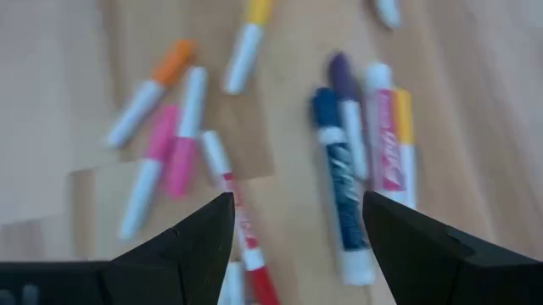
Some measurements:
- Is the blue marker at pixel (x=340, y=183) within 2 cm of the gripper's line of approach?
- no
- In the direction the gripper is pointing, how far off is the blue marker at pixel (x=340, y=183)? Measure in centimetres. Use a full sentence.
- Along the tool axis, the blue marker at pixel (x=340, y=183) sits beyond the tool tip by 5.2 cm.
